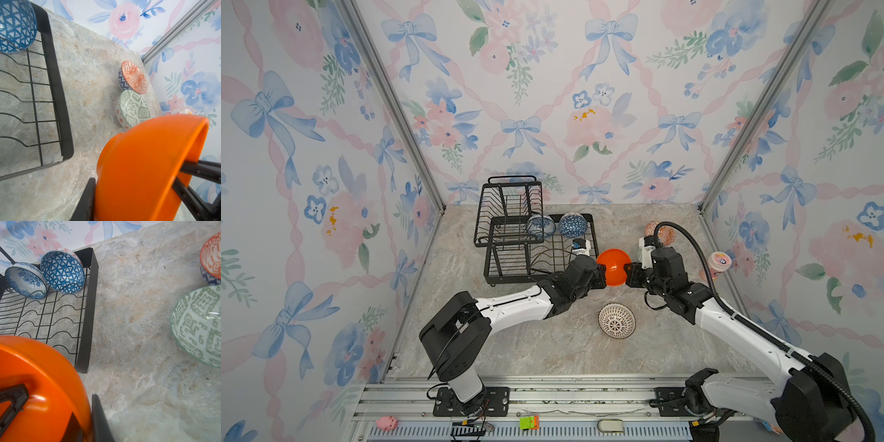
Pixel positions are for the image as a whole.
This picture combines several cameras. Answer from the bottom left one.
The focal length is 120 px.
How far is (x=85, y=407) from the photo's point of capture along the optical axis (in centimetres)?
7.0

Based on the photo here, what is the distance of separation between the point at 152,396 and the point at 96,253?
1.326 ft

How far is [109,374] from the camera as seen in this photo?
256mm

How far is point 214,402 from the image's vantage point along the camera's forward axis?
8.48 inches

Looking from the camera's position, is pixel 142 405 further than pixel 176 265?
No

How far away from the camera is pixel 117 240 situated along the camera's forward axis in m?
0.404

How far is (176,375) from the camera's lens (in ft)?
0.774

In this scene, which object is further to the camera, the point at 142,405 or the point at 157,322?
the point at 157,322

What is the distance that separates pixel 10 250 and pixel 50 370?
0.659 metres

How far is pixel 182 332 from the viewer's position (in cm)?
24.5

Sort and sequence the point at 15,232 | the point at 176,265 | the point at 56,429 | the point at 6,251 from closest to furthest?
the point at 56,429 → the point at 176,265 → the point at 15,232 → the point at 6,251

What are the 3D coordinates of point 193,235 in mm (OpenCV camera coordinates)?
(193, -215, 342)

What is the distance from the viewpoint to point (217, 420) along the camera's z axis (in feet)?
0.680

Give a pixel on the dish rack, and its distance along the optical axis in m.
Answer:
(89, 312), 0.260 m

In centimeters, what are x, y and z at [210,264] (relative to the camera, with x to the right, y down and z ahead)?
(18.6, -12.0, 28.0)

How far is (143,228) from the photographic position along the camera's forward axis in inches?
15.52

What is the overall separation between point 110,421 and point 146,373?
105mm

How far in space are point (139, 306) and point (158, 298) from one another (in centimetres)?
4.2
